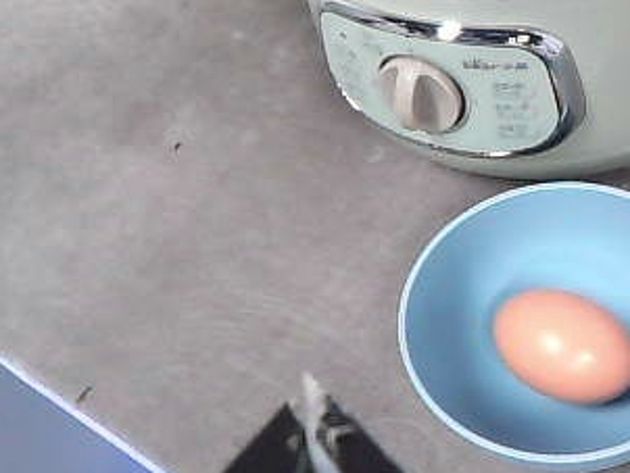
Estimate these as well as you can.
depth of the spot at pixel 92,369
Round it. 19 in
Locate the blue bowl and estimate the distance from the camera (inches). 489,261, 16 in
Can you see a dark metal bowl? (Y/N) N
